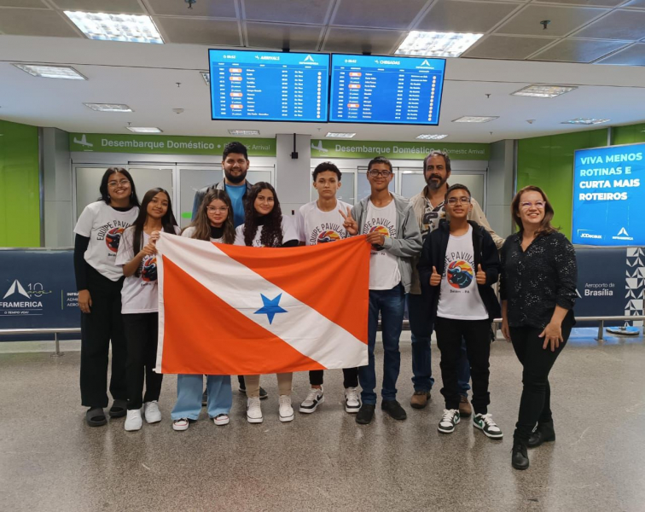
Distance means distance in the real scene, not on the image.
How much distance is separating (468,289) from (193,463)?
6.23 feet

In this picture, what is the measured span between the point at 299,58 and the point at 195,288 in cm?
284

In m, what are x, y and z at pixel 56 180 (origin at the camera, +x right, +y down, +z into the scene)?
(-5.61, -1.59, 10.05)

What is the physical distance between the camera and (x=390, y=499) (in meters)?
2.30

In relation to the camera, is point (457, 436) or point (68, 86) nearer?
point (457, 436)

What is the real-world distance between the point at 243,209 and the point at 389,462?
1.96 m

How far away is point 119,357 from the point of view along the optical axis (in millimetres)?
3238

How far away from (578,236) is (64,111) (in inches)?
416

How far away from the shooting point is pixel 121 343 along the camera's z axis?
10.5 feet

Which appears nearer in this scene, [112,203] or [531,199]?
[531,199]

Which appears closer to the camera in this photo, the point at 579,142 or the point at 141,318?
the point at 141,318

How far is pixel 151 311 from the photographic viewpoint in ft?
10.0

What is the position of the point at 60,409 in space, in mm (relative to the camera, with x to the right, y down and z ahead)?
(-1876, 1095, 3402)

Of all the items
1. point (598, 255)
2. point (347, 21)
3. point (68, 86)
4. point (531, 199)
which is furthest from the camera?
point (68, 86)

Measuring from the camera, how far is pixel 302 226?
3387 mm

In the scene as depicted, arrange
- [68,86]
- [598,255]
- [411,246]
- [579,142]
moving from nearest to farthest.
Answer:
[411,246]
[598,255]
[68,86]
[579,142]

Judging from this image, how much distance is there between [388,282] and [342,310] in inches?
14.1

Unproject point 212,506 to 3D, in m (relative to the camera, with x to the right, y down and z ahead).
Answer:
(-0.52, 1.18, 2.24)

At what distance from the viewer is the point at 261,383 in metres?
3.98

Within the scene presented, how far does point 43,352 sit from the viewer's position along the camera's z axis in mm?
4863

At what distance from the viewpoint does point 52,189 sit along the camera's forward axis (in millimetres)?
10016

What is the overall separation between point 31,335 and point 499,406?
4.40 meters

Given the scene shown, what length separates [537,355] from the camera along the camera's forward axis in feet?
8.45
